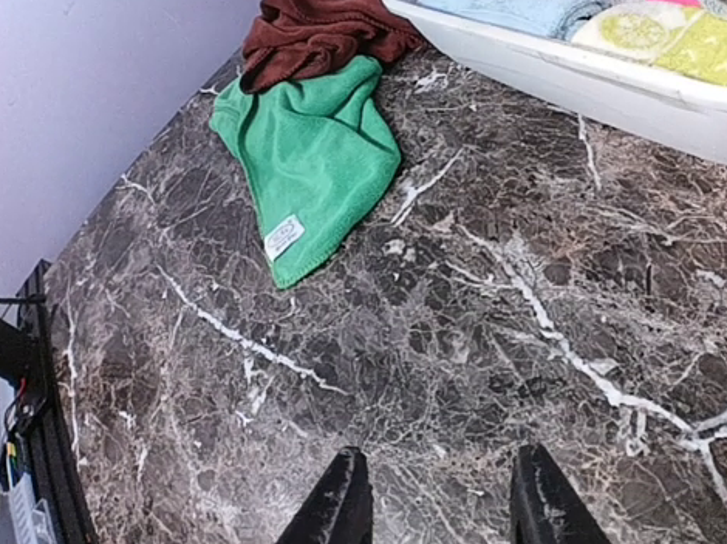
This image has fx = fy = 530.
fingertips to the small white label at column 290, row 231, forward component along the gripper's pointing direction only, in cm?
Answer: 27.8 cm
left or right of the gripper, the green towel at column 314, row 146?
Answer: left
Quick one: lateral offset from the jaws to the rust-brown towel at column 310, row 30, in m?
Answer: left: 0.114 m
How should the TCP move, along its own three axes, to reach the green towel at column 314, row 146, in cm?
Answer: left: 9.9 cm / down: 5.0 cm / forward: 32.4 cm
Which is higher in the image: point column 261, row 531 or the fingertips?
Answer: the fingertips
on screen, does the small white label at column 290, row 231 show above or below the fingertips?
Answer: above
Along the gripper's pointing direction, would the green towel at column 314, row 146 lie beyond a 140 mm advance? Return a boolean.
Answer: true
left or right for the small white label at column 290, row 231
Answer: left
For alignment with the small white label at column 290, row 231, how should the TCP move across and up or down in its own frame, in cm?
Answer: left: 11.3 cm / down: 10.1 cm
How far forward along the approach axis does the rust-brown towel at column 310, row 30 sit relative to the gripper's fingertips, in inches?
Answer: 15.7 in
